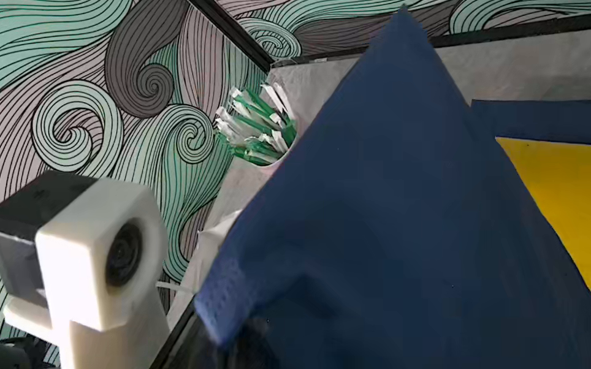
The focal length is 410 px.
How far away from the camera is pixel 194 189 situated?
0.94 meters

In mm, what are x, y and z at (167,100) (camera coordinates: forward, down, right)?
(856, -170, -279)

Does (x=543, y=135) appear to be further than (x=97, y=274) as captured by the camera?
Yes

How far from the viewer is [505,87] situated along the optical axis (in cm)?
63.4

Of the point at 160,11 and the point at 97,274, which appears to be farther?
the point at 160,11

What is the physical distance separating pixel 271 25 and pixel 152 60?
0.908 feet

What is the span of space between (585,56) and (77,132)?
0.79 metres

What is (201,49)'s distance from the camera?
0.90m

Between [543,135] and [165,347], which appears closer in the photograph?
[165,347]

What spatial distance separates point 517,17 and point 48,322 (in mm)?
743

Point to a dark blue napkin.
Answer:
(415, 257)

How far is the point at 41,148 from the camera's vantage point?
678 millimetres

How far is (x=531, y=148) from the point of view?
1.678 feet

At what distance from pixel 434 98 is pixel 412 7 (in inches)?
25.24

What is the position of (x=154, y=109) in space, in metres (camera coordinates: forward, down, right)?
(0.837, -0.149, -0.300)

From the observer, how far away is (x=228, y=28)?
0.93 meters

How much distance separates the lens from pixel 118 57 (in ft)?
2.49

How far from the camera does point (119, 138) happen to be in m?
0.79
